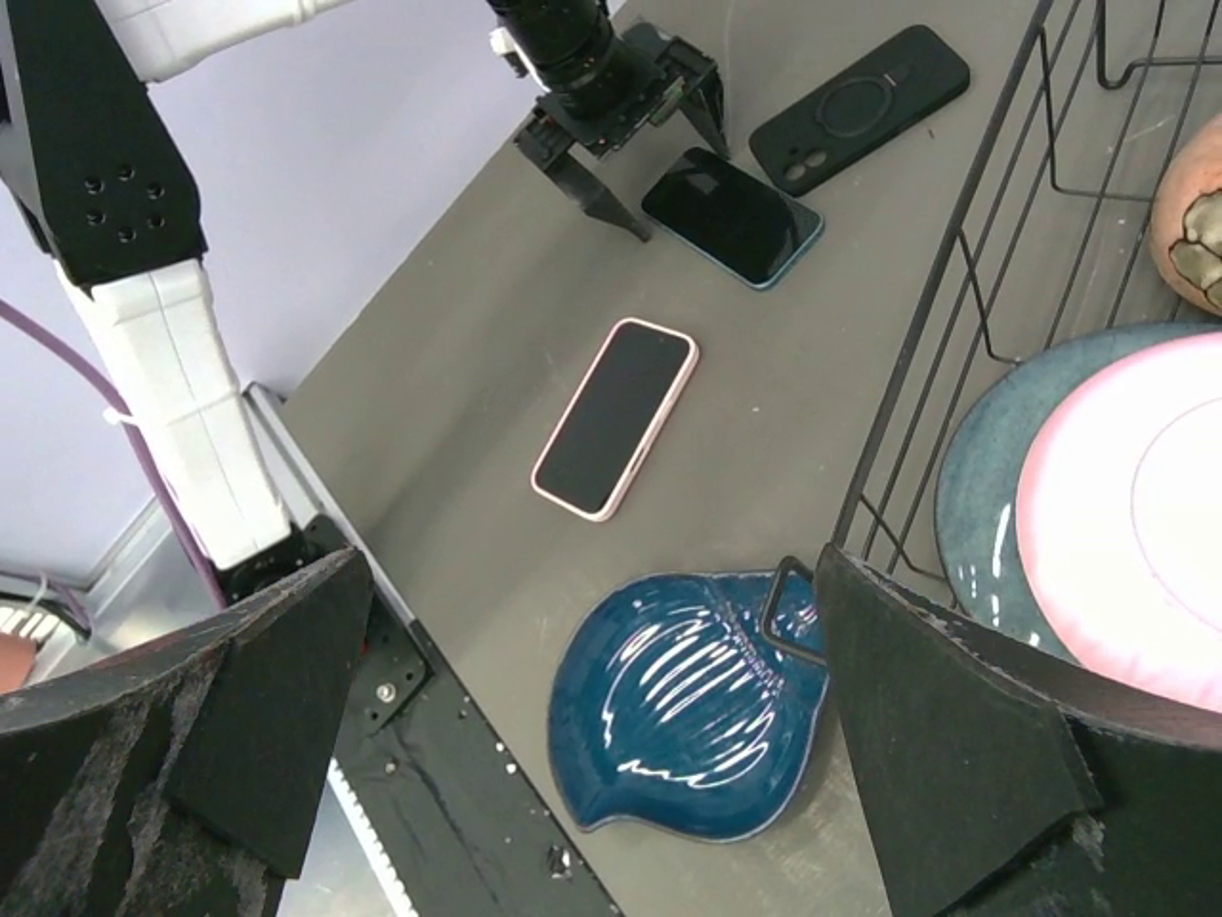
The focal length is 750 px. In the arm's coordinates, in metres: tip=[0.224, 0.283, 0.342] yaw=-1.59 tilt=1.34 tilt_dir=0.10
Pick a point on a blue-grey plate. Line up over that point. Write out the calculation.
Blue-grey plate: pixel (978, 501)
Spot straight below the gripper: (848, 726)
Gap right in the image ~ 0.086 m
Gap up in the image ~ 0.104 m
Image right, in the arm's axes = (cos(yaw), sin(yaw)) = (cos(-1.59), sin(-1.59)) = (-0.019, -1.000)
Image up, in the arm's axes = (-sin(yaw), cos(yaw)) = (1.000, -0.019)
Move = gap right * image right + gap up * image up = 0.086 * (-0.019, -1.000) + 0.104 * (1.000, -0.019) = (0.102, -0.088) m
Goal = tip + move = (0.224, 0.283) + (0.102, -0.088) = (0.326, 0.195) m
Distance to move = sqrt(0.102**2 + (-0.088)**2) = 0.135 m
Lined up already (within 0.02 m)? 0.135 >= 0.02, so no
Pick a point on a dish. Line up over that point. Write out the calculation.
Dish: pixel (697, 698)
Spot straight below the gripper: (848, 726)
Gap right in the image ~ -0.080 m
Gap up in the image ~ 0.017 m
Image right, in the arm's axes = (cos(yaw), sin(yaw)) = (cos(-1.59), sin(-1.59)) = (-0.019, -1.000)
Image up, in the arm's axes = (-sin(yaw), cos(yaw)) = (1.000, -0.019)
Move = gap right * image right + gap up * image up = -0.080 * (-0.019, -1.000) + 0.017 * (1.000, -0.019) = (0.019, 0.080) m
Goal = tip + move = (0.224, 0.283) + (0.019, 0.080) = (0.243, 0.363) m
Distance to move = sqrt(0.019**2 + 0.080**2) = 0.082 m
Lined up already (within 0.02 m)? 0.082 >= 0.02, so no
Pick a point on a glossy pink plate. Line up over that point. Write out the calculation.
Glossy pink plate: pixel (1146, 518)
Spot straight below the gripper: (848, 726)
Gap right in the image ~ 0.151 m
Gap up in the image ~ 0.074 m
Image right, in the arm's axes = (cos(yaw), sin(yaw)) = (cos(-1.59), sin(-1.59)) = (-0.019, -1.000)
Image up, in the arm's axes = (-sin(yaw), cos(yaw)) = (1.000, -0.019)
Move = gap right * image right + gap up * image up = 0.151 * (-0.019, -1.000) + 0.074 * (1.000, -0.019) = (0.071, -0.152) m
Goal = tip + move = (0.224, 0.283) + (0.071, -0.152) = (0.295, 0.131) m
Distance to move = sqrt(0.071**2 + (-0.152)**2) = 0.168 m
Lined up already (within 0.02 m)? 0.168 >= 0.02, so no
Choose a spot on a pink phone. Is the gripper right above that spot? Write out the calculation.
Pink phone: pixel (615, 419)
Spot straight below the gripper: (848, 726)
Gap right in the image ~ -0.136 m
Gap up in the image ~ 0.218 m
Image right, in the arm's axes = (cos(yaw), sin(yaw)) = (cos(-1.59), sin(-1.59)) = (-0.019, -1.000)
Image up, in the arm's axes = (-sin(yaw), cos(yaw)) = (1.000, -0.019)
Move = gap right * image right + gap up * image up = -0.136 * (-0.019, -1.000) + 0.218 * (1.000, -0.019) = (0.221, 0.132) m
Goal = tip + move = (0.224, 0.283) + (0.221, 0.132) = (0.445, 0.415) m
Distance to move = sqrt(0.221**2 + 0.132**2) = 0.257 m
Lined up (within 0.02 m)? 0.257 >= 0.02, so no
